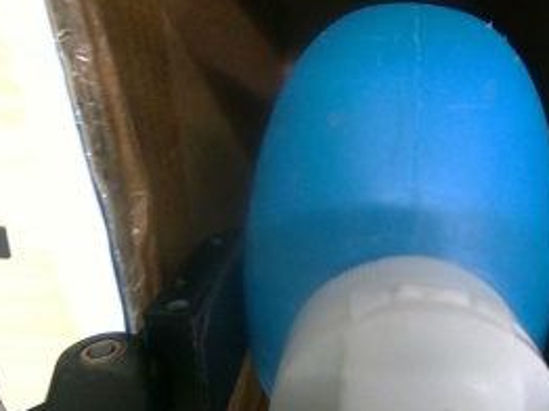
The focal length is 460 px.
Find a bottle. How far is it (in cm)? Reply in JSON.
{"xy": [405, 235], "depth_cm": 7.1}
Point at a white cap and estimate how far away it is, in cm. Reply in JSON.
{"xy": [418, 397], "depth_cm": 5.4}
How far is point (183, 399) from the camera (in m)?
0.073
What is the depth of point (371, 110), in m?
0.073
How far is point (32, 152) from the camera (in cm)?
27.7
